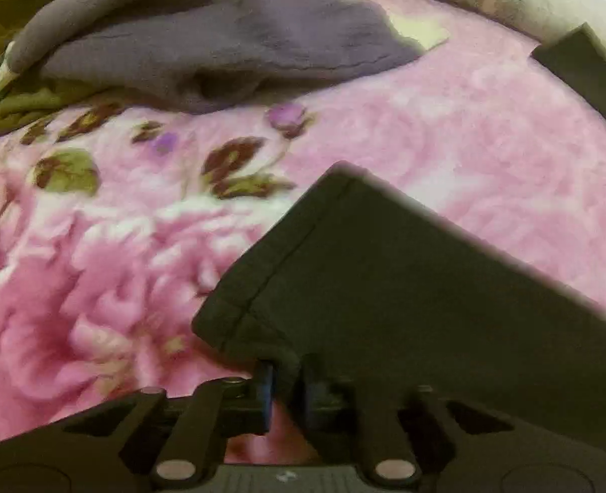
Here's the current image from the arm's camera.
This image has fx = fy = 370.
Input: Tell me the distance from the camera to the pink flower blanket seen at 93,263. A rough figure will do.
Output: 20 centimetres
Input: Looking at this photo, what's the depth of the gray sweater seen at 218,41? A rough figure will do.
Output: 25 centimetres
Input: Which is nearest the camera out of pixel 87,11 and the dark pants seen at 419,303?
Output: the dark pants seen at 419,303
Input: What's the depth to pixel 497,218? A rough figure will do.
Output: 22 centimetres
